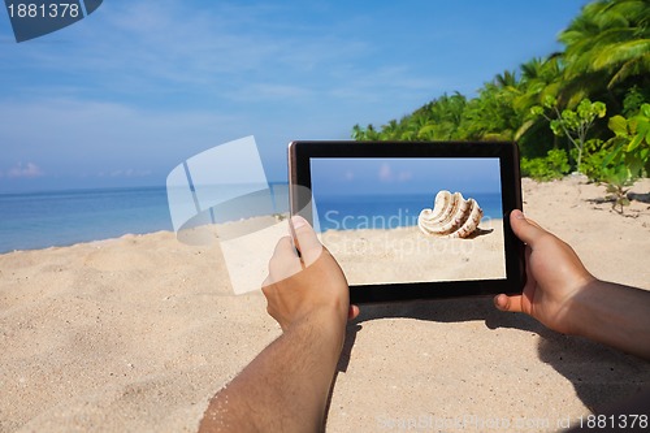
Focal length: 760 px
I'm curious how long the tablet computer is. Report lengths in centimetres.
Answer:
26.0cm
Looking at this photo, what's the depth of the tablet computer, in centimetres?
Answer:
83.1cm
